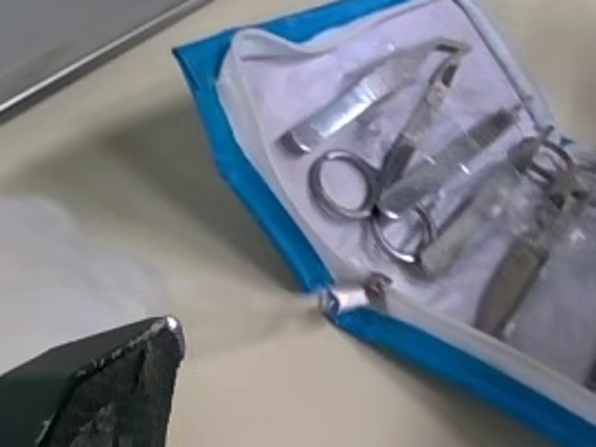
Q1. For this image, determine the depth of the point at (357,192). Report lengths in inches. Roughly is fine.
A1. Maybe 10 in.

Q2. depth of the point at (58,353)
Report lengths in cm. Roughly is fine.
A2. 9 cm.

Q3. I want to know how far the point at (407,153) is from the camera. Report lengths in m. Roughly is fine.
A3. It's 0.28 m away.

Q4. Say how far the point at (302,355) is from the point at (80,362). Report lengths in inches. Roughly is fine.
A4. Approximately 6 in.

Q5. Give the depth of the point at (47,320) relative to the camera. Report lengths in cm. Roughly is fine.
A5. 17 cm from the camera.

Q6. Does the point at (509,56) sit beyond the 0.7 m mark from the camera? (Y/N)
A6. N

